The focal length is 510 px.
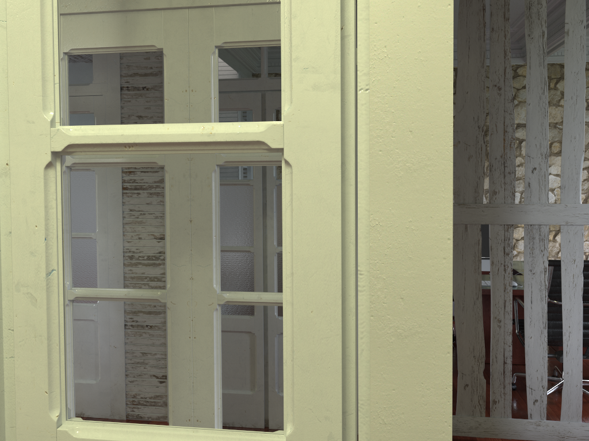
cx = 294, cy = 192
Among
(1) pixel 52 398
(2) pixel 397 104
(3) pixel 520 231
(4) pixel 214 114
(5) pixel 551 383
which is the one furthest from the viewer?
(3) pixel 520 231

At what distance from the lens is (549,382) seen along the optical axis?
11.6 feet

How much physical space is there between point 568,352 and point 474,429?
70 centimetres

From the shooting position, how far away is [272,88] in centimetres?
307

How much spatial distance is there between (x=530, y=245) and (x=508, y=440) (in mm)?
1161

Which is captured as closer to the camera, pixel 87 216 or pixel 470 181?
pixel 470 181

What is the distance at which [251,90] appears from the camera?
3.09 m

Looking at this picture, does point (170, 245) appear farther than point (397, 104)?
Yes

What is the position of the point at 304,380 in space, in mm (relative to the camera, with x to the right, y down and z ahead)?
(14, 256, 689)

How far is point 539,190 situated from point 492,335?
0.88m

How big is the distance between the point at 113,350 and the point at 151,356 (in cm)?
26

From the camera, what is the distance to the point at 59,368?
751mm

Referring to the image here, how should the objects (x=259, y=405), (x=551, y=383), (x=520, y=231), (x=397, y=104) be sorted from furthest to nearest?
1. (x=520, y=231)
2. (x=551, y=383)
3. (x=259, y=405)
4. (x=397, y=104)

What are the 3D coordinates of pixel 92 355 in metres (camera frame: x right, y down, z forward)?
(-1.31, 1.06, 3.31)

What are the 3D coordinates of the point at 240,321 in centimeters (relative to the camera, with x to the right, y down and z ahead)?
(-33, 80, 315)

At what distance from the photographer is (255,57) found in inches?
122

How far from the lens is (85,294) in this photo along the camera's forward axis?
165 cm

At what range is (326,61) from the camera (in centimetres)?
67

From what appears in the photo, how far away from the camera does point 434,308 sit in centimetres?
62

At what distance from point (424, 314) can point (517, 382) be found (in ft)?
12.4

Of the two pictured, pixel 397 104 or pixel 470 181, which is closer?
pixel 397 104

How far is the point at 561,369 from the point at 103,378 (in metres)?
3.47

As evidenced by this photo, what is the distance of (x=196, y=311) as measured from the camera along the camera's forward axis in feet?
5.26
